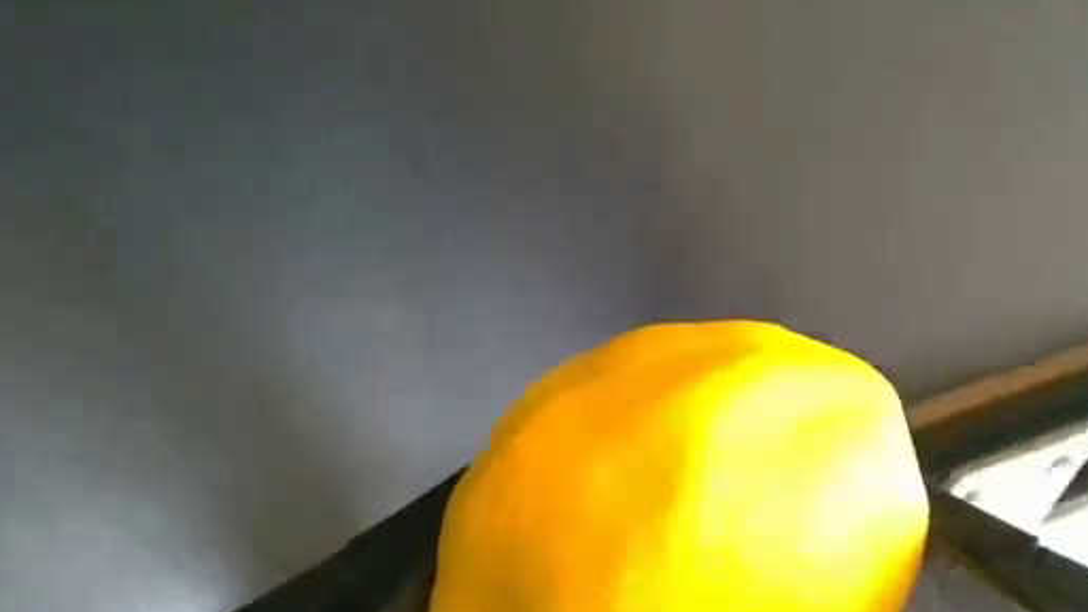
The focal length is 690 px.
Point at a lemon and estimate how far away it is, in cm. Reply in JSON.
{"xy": [685, 525], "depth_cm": 7.0}
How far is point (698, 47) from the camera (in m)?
0.110
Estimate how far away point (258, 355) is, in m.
0.125
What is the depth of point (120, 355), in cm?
11.7
